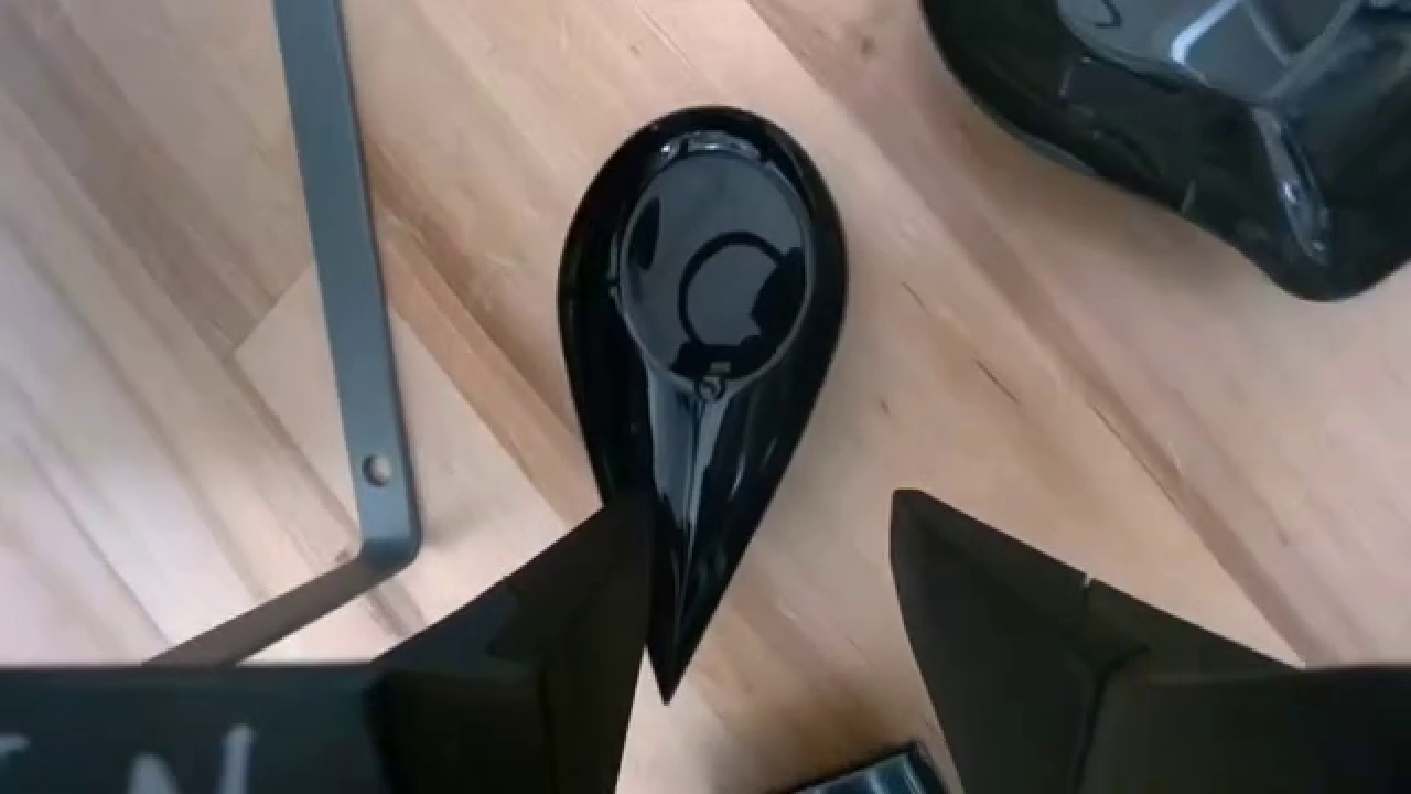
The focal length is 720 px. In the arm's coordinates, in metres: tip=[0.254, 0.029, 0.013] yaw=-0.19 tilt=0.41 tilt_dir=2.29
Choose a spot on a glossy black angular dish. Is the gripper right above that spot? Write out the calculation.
Glossy black angular dish: at (702, 274)
Going straight down, the gripper lands at: (811, 491)
Offset right in the picture ≈ -0.015 m
Offset up in the picture ≈ 0.039 m
Picture right, in the arm's axes = (cos(yaw), sin(yaw)) = (cos(-0.19), sin(-0.19)) = (0.982, -0.189)
Picture up, in the arm's axes = (-sin(yaw), cos(yaw)) = (0.189, 0.982)
Move = offset right × picture right + offset up × picture up = -0.015 × (0.982, -0.189) + 0.039 × (0.189, 0.982) = (-0.007, 0.041) m
Goal = tip + move = (0.254, 0.029) + (-0.007, 0.041) = (0.247, 0.070) m
Length of the move = √((-0.007)² + 0.041²) = 0.042 m
Lined up (within 0.02 m)? 0.042 ≥ 0.02, so no
